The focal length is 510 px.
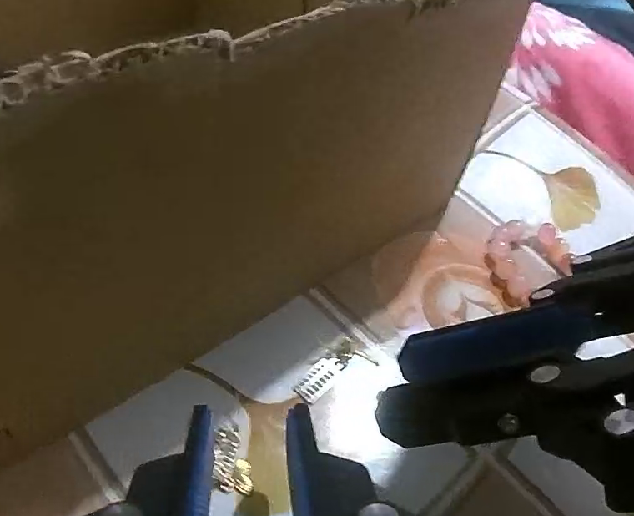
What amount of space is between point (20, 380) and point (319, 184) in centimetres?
9.3

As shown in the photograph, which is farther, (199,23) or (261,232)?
(199,23)

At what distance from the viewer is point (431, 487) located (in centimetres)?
14.4

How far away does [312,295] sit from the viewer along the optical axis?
0.613 feet

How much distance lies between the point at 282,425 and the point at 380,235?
0.085 metres

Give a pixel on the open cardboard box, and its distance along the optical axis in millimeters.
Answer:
[48, 230], 82 millimeters

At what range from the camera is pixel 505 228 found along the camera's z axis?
0.225 meters

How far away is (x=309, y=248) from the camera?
16.4cm

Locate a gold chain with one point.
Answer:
(229, 467)

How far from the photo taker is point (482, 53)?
0.157 m

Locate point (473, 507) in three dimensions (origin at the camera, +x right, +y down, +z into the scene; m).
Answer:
(0.051, 0.076, 0.141)

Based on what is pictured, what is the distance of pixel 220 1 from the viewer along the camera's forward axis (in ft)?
0.934

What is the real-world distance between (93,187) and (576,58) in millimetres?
382

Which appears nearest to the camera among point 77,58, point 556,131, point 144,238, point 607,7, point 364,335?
point 77,58

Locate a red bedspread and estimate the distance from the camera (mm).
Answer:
(622, 97), 319 mm

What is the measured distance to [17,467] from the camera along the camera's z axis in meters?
0.124

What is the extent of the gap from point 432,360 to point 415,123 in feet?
0.237

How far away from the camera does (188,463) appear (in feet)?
0.295

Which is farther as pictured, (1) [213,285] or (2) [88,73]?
(1) [213,285]

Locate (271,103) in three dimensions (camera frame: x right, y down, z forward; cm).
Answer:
(-0.9, -3.2, 10.3)
